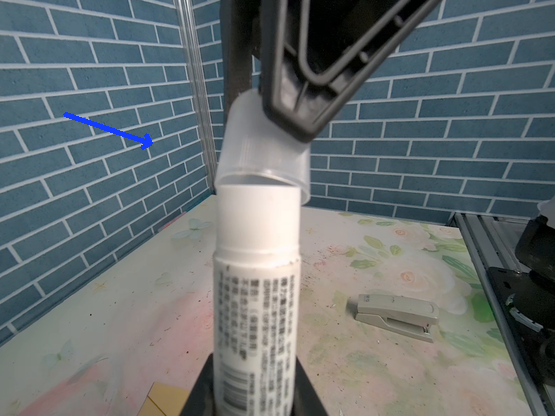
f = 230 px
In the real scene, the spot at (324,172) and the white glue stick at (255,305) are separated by 68.8 centimetres, point to point.
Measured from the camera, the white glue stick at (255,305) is 5.7 centimetres away.
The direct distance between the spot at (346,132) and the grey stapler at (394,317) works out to 44.7 centimetres.
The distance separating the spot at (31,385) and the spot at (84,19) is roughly 60.6 centimetres.
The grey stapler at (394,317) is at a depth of 35.7 centimetres.
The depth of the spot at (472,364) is 32.2 centimetres.
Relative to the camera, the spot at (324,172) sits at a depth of 72.1 centimetres.
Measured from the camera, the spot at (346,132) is 65.5 centimetres away.
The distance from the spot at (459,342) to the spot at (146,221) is 69.6 centimetres.
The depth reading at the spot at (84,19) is 44.3 centimetres.
